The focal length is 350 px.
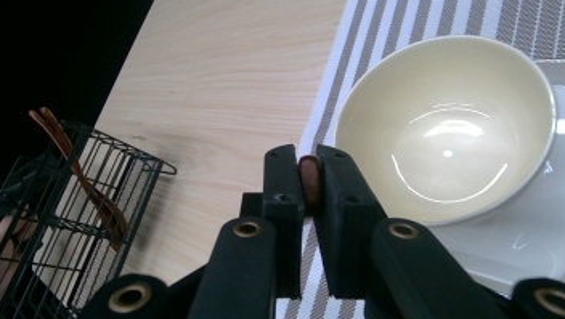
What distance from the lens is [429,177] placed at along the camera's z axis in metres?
0.252

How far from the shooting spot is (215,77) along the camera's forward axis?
0.476 metres

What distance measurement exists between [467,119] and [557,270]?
0.104 metres

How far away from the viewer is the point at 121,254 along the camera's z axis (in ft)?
1.411

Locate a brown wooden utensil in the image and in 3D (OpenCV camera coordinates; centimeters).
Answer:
[310, 185], at (0.8, 0.7, 10.1)

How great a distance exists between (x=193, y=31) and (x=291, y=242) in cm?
56.3

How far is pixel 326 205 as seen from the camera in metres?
0.090

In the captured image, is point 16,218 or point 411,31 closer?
point 411,31

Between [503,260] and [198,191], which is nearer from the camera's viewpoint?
[503,260]

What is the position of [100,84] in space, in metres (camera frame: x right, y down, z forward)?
(-0.501, -0.207, 0.929)

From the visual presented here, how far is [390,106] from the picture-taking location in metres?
0.256

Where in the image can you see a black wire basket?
(50,236)

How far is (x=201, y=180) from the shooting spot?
415 mm

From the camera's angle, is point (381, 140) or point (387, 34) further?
point (387, 34)

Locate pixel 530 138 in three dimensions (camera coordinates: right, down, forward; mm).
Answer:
(139, -12, 199)

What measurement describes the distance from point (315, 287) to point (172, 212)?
21.8 centimetres

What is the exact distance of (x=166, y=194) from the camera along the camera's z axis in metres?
0.447

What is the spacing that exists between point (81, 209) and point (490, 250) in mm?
575

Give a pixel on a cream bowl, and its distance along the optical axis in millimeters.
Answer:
[447,127], 255 millimeters

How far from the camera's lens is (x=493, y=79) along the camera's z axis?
0.215m
